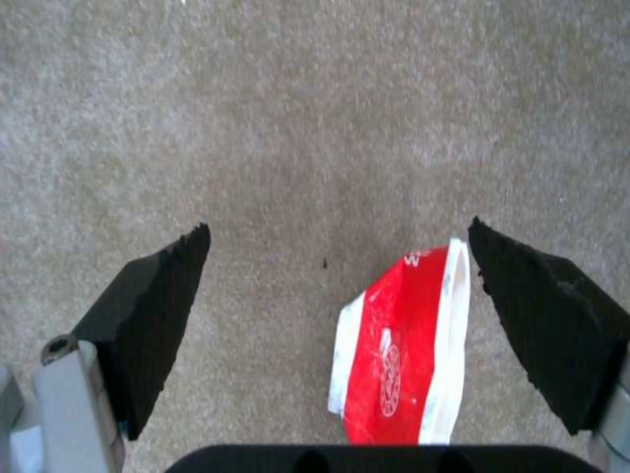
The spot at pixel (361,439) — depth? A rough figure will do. It's 25 centimetres away.
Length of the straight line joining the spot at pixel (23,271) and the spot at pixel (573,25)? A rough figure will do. Close to 51 centimetres.
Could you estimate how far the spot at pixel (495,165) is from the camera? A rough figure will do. Around 29 centimetres.
